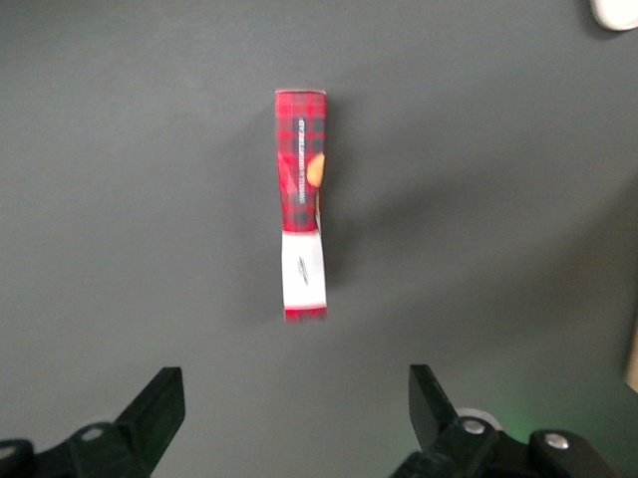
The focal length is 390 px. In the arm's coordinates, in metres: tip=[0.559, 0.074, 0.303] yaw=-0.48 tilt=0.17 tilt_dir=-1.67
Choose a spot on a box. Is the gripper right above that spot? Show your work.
Box: at (301, 204)
Spot straight below the gripper: (293, 233)
Gap right in the image ≈ 0.009 m
Gap up in the image ≈ 0.027 m
Image right, in the arm's axes = (cos(yaw), sin(yaw)) = (cos(-0.48), sin(-0.48)) = (0.887, -0.462)
Image up, in the arm's axes = (-sin(yaw), cos(yaw)) = (0.462, 0.887)
Move = gap right × image right + gap up × image up = 0.009 × (0.887, -0.462) + 0.027 × (0.462, 0.887) = (0.020, 0.020) m
Target = tip + move = (0.559, 0.074) + (0.020, 0.020) = (0.579, 0.094) m
Distance to move = √(0.020² + 0.020²) = 0.028 m
Lined up (within 0.02 m)? 0.028 ≥ 0.02, so no
